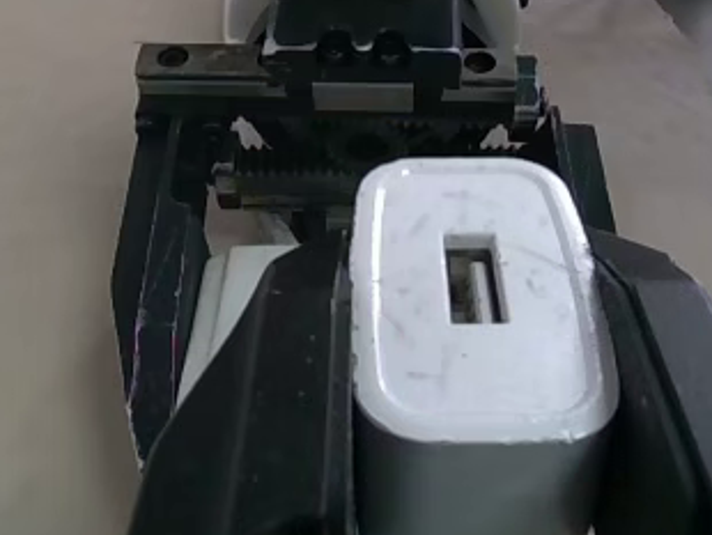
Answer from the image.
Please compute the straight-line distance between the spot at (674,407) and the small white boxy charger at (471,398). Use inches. Roughly 0.6 inches in a straight line.
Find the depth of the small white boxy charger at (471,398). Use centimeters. It's roughly 7.5 centimeters from the lens.
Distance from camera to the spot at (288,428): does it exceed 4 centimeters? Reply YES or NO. YES
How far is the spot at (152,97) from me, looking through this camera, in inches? Estimated at 6.5 inches.
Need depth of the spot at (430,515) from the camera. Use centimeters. The depth is 7.9 centimeters.
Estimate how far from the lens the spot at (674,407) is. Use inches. It's roughly 2.7 inches from the lens.
